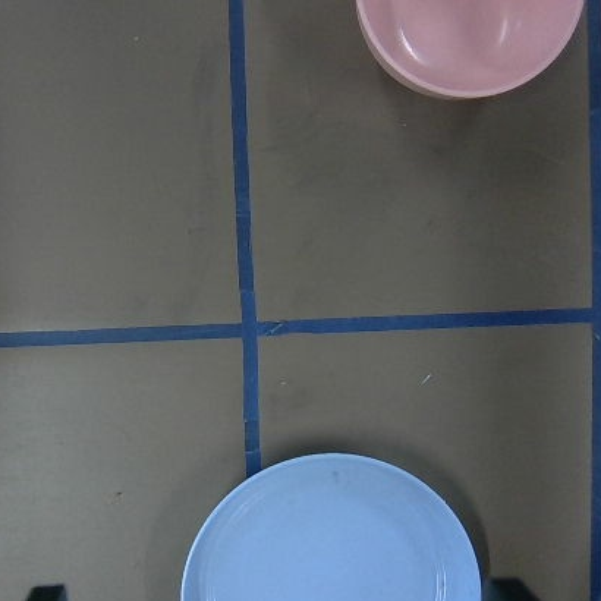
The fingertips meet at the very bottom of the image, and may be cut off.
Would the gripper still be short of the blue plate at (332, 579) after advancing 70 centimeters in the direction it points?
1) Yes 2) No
2)
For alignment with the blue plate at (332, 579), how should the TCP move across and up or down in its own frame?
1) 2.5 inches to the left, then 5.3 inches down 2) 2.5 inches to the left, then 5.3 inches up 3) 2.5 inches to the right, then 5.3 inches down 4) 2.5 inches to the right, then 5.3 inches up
3)
